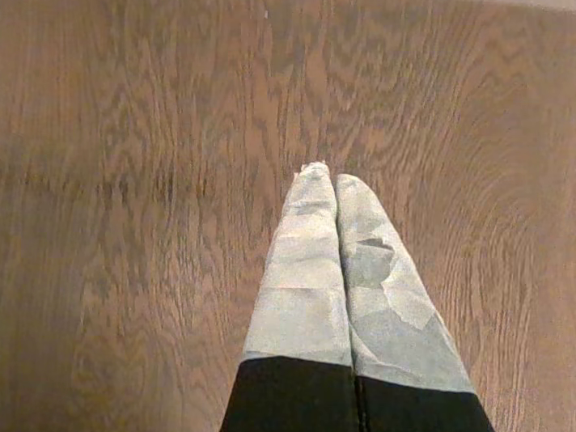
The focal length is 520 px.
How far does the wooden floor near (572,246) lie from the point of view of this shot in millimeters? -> About 628mm.
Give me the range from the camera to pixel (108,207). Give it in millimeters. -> 600mm or so.
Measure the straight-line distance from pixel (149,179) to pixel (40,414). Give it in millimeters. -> Estimated: 293mm.
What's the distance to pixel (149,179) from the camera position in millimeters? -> The depth is 603mm.
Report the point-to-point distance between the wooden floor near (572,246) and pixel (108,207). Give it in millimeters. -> The distance is about 551mm.
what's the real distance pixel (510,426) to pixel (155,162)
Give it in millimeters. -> Close to 516mm.
